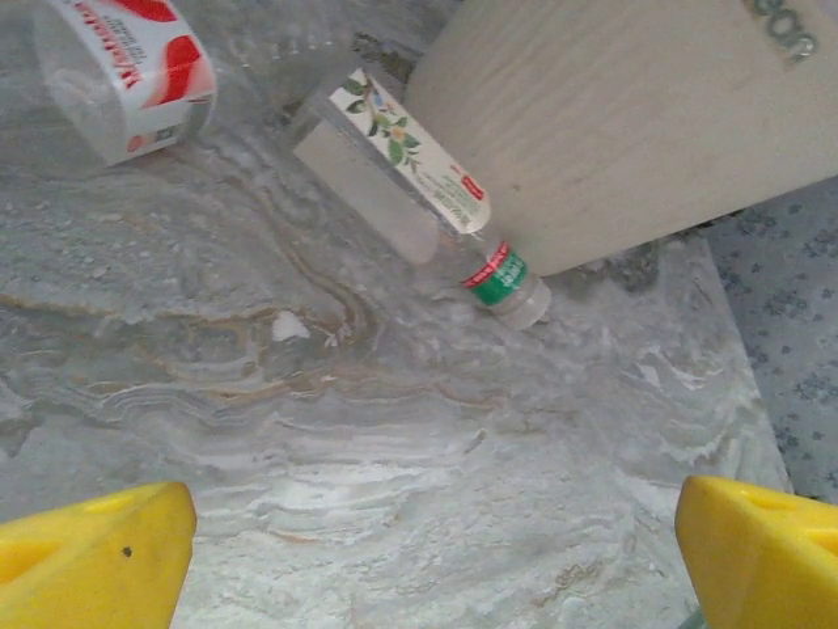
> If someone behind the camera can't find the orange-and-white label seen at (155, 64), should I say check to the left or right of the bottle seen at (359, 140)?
left
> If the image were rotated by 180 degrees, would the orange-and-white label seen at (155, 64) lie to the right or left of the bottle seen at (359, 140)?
right
